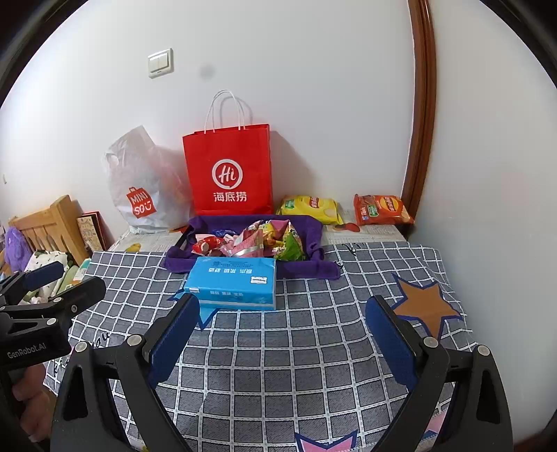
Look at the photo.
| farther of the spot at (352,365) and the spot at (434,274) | The spot at (434,274) |
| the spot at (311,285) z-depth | 0.41 meters |
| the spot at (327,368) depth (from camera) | 0.26 meters |
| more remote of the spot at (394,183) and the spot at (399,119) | The spot at (394,183) |
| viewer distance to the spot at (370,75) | 0.45 meters |
